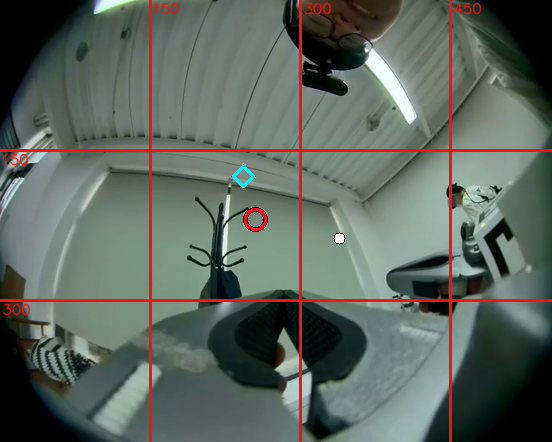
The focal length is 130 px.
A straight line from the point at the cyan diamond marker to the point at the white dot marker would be 1.58 metres long.
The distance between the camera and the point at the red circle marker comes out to 1.38 metres.
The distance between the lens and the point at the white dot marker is 1.81 metres.
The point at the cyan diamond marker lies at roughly 1.52 metres from the camera.
